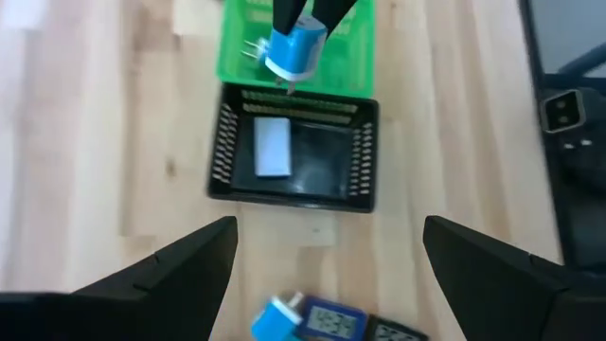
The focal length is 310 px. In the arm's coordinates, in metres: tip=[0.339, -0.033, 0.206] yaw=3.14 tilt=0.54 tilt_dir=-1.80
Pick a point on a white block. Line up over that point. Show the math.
White block: pixel (273, 147)
Spot straight below the gripper: (288, 226)
Gap right in the image ≈ -0.018 m
Gap up in the image ≈ 0.081 m
Image right, in the arm's axes = (cos(yaw), sin(yaw)) = (cos(3.14), sin(3.14)) = (-1.000, 0.002)
Image up, in the arm's axes = (-sin(yaw), cos(yaw)) = (-0.002, -1.000)
Move = gap right * image right + gap up * image up = -0.018 * (-1.000, 0.002) + 0.081 * (-0.002, -1.000) = (0.018, -0.081) m
New position = tip + move = (0.339, -0.033) + (0.018, -0.081) = (0.357, -0.114) m
Distance to move = sqrt(0.018^2 + (-0.081)^2) = 0.083 m
Already lined up (within 0.02 m)? 0.083 >= 0.02, so no
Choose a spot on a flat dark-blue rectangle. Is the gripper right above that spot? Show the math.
Flat dark-blue rectangle: pixel (330, 321)
Spot straight below the gripper: (288, 226)
Gap right in the image ≈ 0.042 m
Gap up in the image ≈ -0.094 m
Image right, in the arm's axes = (cos(yaw), sin(yaw)) = (cos(3.14), sin(3.14)) = (-1.000, 0.002)
Image up, in the arm's axes = (-sin(yaw), cos(yaw)) = (-0.002, -1.000)
Move = gap right * image right + gap up * image up = 0.042 * (-1.000, 0.002) + (-0.094) * (-0.002, -1.000) = (-0.042, 0.094) m
New position = tip + move = (0.339, -0.033) + (-0.042, 0.094) = (0.297, 0.061) m
Distance to move = sqrt((-0.042)^2 + 0.094^2) = 0.103 m
Lined up (within 0.02 m)? 0.103 >= 0.02, so no
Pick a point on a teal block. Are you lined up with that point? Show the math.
Teal block: pixel (276, 320)
Spot straight below the gripper: (288, 226)
Gap right in the image ≈ -0.013 m
Gap up in the image ≈ -0.085 m
Image right, in the arm's axes = (cos(yaw), sin(yaw)) = (cos(3.14), sin(3.14)) = (-1.000, 0.002)
Image up, in the arm's axes = (-sin(yaw), cos(yaw)) = (-0.002, -1.000)
Move = gap right * image right + gap up * image up = -0.013 * (-1.000, 0.002) + (-0.085) * (-0.002, -1.000) = (0.013, 0.085) m
New position = tip + move = (0.339, -0.033) + (0.013, 0.085) = (0.352, 0.052) m
Distance to move = sqrt(0.013^2 + 0.085^2) = 0.086 m
Lined up (within 0.02 m)? 0.086 >= 0.02, so no
